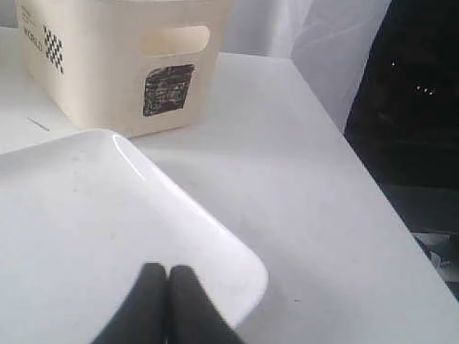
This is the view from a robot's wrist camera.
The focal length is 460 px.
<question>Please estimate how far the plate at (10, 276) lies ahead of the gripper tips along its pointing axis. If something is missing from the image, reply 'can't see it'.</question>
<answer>17.8 centimeters.</answer>
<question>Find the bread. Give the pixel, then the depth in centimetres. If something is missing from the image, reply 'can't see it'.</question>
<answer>can't see it</answer>
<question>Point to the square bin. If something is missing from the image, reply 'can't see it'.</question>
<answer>(122, 43)</answer>
